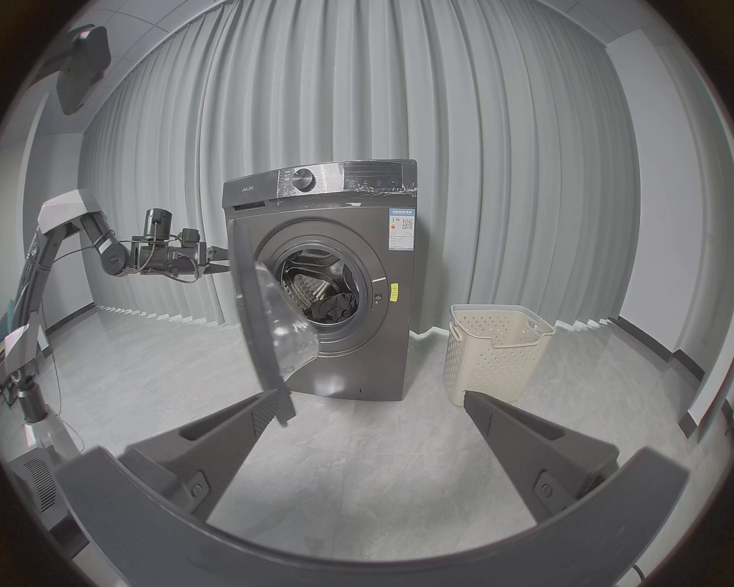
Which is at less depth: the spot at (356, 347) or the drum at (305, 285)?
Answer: The spot at (356, 347).
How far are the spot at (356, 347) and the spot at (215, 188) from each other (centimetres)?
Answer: About 130.2 centimetres.
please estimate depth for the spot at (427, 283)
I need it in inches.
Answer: About 42.9 inches.
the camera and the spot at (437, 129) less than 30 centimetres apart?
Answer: No.
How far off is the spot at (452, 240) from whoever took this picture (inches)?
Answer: About 41.4 inches.
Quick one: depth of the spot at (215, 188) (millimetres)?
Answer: About 983 millimetres.
